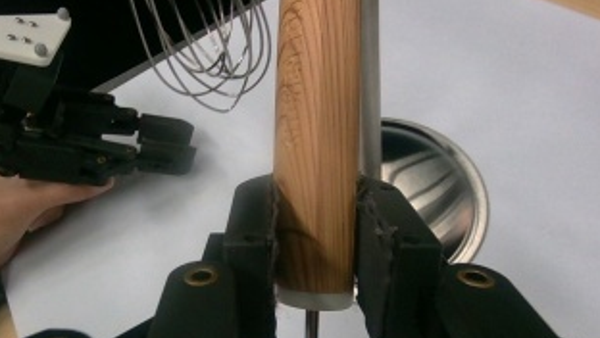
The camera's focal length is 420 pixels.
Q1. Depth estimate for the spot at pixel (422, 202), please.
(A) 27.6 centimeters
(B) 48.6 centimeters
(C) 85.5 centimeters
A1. A

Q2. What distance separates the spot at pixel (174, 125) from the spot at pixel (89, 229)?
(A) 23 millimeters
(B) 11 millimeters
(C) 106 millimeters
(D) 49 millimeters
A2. C

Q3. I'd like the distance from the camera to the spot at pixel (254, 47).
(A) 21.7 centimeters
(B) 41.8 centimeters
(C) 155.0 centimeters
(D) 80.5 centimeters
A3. B

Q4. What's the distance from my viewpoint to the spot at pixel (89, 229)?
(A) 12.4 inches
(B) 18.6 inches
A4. A

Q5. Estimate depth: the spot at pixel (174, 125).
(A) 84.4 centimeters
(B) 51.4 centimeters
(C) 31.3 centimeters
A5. C

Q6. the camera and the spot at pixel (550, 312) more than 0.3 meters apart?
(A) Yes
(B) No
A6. B

